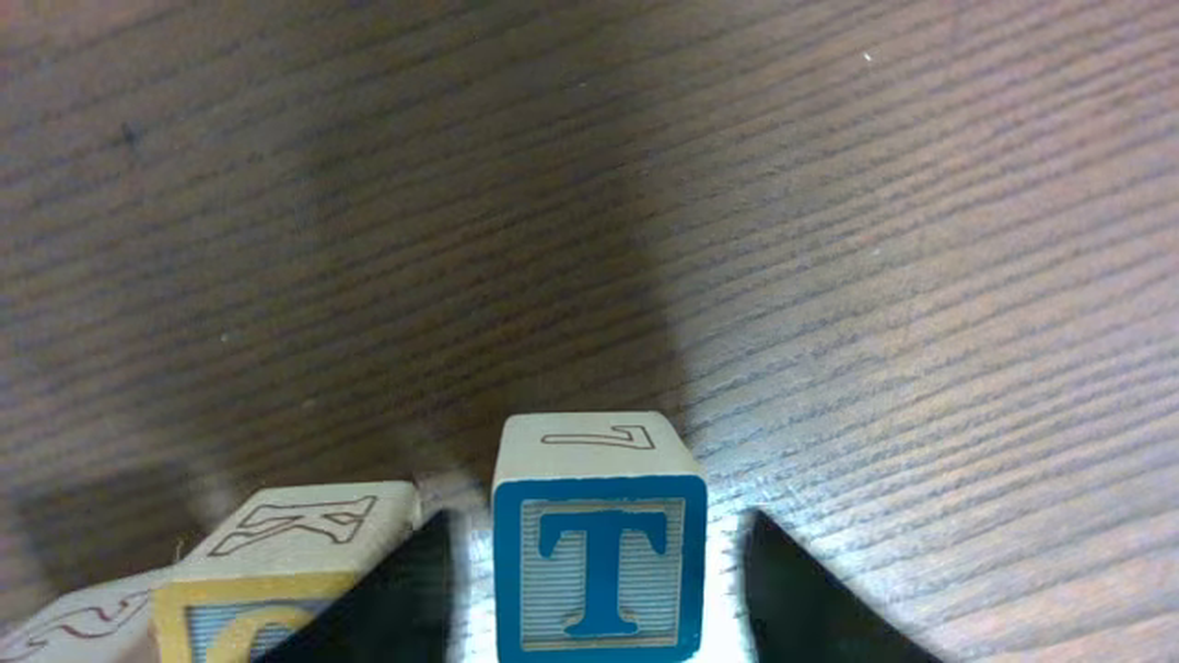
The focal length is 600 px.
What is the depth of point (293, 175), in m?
0.100
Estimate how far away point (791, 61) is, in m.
0.104
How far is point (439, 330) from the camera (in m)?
0.106
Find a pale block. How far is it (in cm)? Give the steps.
Location: (599, 494)
Opposite edges: (494, 538), (703, 535)
Size in pixels = sqrt((703 - 494)^2 + (538 - 535)^2) = 209 px
Real size: about 2.8 cm
Depth = focal length * real size / size in pixels = 600 * 2.8 / 209 = 8.0 cm
